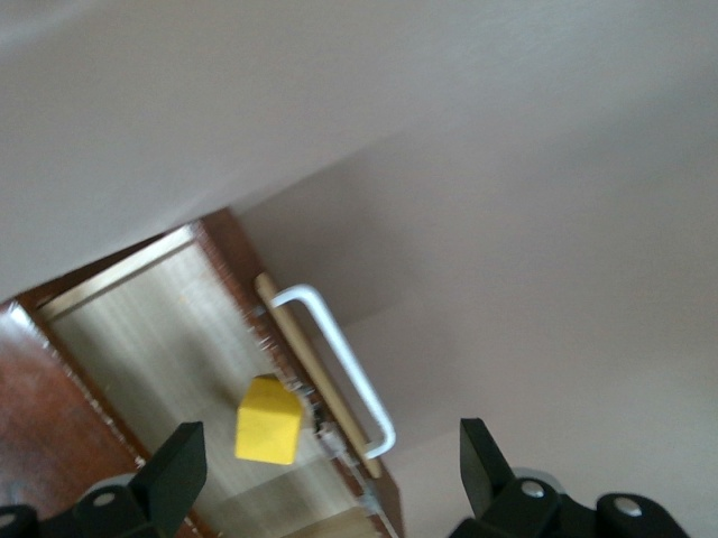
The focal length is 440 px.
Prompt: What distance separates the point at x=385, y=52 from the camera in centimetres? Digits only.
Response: 41.6

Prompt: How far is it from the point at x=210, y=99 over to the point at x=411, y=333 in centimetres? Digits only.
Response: 32.9

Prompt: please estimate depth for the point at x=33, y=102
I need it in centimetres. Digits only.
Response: 44.0

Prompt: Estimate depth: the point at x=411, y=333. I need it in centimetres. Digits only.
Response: 50.1

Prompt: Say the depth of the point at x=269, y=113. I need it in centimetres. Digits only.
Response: 43.6

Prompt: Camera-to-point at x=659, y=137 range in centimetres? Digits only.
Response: 42.6

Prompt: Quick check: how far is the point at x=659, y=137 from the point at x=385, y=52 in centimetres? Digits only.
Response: 28.3

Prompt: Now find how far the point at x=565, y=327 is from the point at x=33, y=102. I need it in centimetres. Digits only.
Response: 61.7

